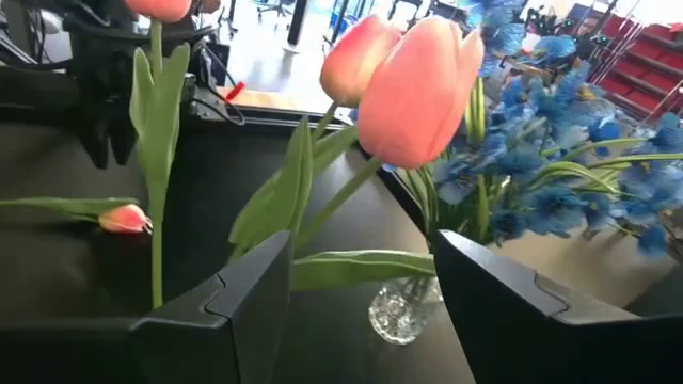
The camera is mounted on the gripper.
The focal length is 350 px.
Prompt: Which side of the image, right or left, is nearer to the pink bud seen at <124, 220>?
Response: left

Prompt: From the camera's view, does the leaf seen at <86, 208> add to the count of things on the gripper's right side?
Response: no

